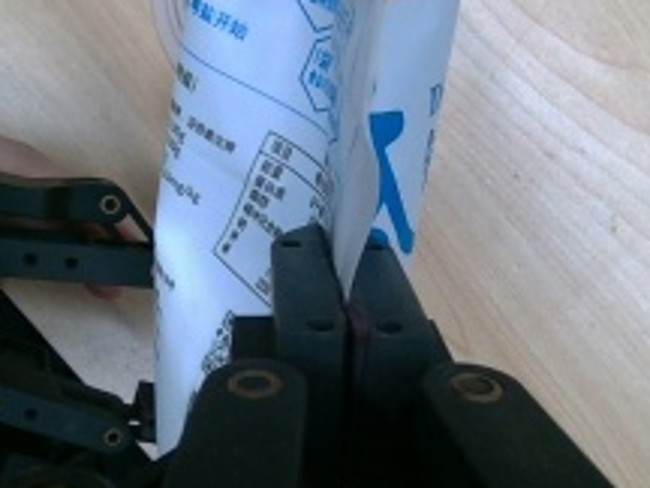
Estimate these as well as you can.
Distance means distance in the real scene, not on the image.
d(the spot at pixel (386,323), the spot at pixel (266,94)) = 0.064 m
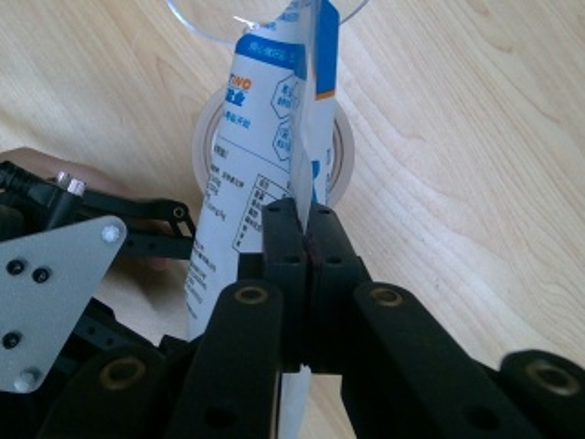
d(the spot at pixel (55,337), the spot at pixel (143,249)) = 0.065 m
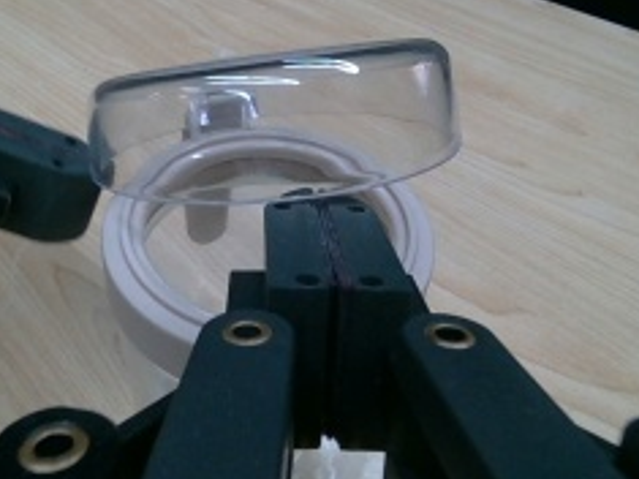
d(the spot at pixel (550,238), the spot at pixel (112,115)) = 0.233 m
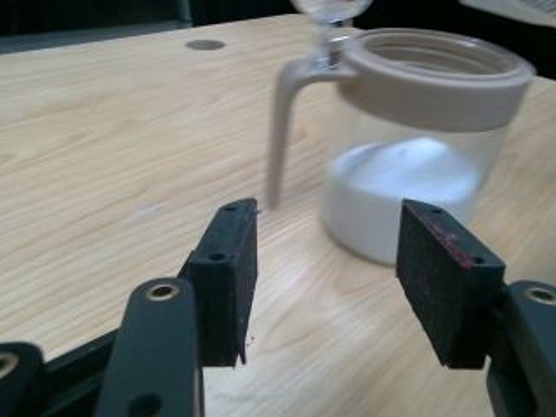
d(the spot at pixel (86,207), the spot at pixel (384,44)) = 0.180 m
